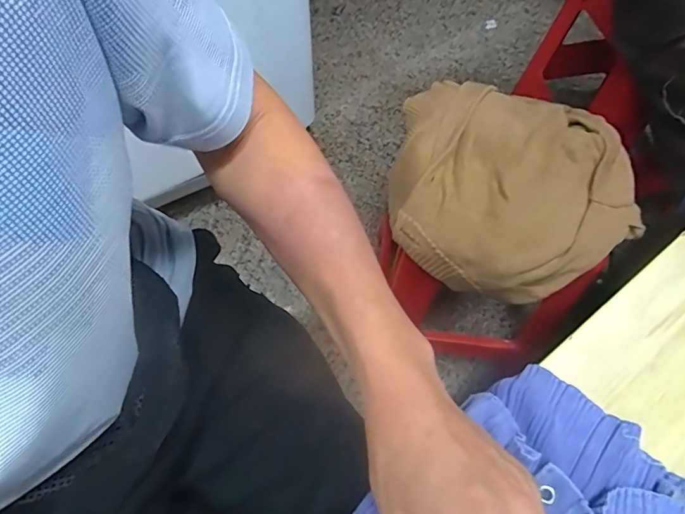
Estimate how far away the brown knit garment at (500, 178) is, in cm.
70.1
